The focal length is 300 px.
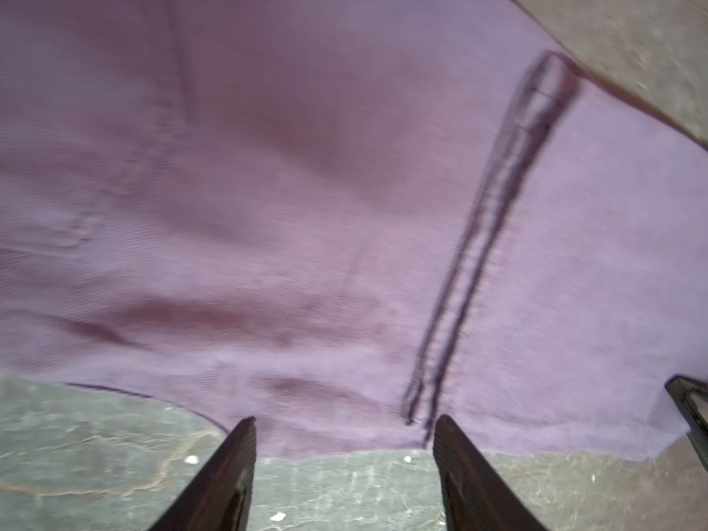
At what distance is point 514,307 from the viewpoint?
20.3 centimetres

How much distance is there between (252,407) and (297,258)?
0.091 metres

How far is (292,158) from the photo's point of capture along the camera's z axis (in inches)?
5.75

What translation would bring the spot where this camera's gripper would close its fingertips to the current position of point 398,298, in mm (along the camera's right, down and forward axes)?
(29, -32, 83)

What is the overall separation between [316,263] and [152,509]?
17.9 cm

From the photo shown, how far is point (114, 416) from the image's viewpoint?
6.28 inches

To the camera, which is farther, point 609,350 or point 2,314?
point 609,350

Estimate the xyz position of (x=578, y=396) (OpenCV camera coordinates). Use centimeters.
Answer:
(18.7, 10.2, 25.4)

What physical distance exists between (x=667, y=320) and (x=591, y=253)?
118 millimetres

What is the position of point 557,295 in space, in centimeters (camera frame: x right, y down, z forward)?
(14.1, 2.0, 21.1)

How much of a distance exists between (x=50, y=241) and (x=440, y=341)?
0.688 feet

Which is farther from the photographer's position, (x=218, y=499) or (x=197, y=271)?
(x=197, y=271)

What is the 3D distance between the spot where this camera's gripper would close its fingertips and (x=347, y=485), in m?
0.166

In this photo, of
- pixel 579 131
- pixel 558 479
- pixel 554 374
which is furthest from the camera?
pixel 558 479

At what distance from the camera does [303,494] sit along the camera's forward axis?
21.3cm

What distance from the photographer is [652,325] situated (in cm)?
25.2

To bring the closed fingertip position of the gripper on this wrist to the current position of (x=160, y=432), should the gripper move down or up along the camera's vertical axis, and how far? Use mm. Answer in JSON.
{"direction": "down", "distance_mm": 39}

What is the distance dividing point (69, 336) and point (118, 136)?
0.306 ft

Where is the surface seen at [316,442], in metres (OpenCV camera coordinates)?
(-0.025, 0.110, 0.199)

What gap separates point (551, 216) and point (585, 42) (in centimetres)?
9.3

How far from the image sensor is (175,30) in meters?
0.120

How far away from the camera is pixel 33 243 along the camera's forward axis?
0.413ft

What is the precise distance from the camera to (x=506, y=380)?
223mm

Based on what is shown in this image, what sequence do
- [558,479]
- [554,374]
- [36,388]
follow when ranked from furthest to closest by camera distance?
[558,479] > [554,374] > [36,388]

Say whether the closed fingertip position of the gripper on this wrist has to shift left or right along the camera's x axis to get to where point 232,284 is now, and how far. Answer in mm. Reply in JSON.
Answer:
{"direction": "left", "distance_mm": 59}

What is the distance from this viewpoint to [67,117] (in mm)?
118

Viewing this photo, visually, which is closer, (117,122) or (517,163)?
(117,122)
